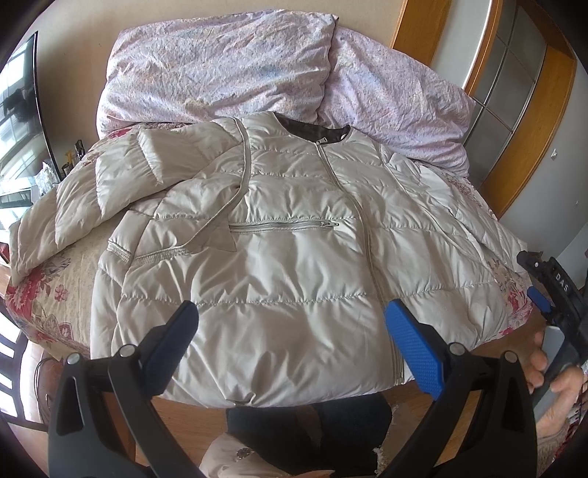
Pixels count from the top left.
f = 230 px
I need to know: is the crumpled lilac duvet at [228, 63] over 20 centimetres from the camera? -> yes
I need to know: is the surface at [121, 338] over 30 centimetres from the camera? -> no
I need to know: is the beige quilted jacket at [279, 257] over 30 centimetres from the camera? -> no
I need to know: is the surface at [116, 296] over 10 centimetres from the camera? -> yes
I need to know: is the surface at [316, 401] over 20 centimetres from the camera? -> no
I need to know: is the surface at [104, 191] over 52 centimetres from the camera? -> no
